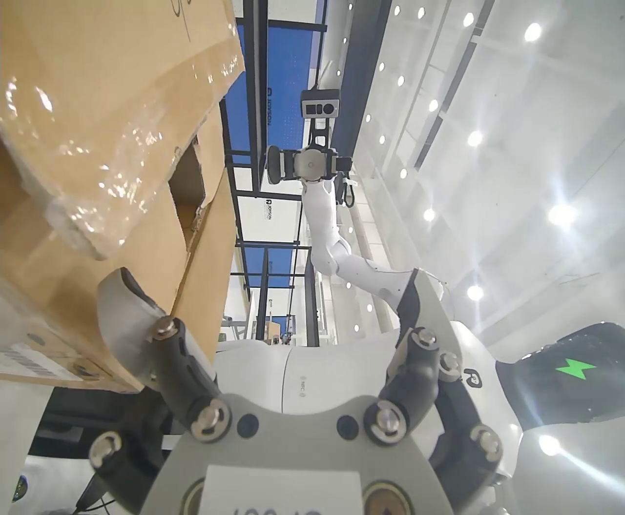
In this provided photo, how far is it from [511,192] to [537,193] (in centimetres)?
35.9

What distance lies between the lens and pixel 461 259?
177.77 inches

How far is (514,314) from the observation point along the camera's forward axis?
3.818 metres

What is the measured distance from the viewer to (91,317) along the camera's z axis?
9.5 centimetres

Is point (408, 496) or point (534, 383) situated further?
point (534, 383)

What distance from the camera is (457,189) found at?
14.262ft

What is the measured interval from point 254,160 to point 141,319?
87.0 cm

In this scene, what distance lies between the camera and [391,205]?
554.8cm

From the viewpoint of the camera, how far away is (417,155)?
4.852m

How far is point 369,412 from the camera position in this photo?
57 millimetres

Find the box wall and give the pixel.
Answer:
[98, 146]

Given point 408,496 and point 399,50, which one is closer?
point 408,496

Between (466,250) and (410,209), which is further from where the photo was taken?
(410,209)

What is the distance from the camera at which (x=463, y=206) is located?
4.314 metres

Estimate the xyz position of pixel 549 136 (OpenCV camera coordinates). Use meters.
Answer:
(3.591, -1.793, 3.015)

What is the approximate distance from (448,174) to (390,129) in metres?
1.741

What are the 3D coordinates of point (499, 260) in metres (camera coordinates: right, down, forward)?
(3.529, -0.023, 3.950)

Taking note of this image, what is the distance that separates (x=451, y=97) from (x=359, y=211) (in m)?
2.884
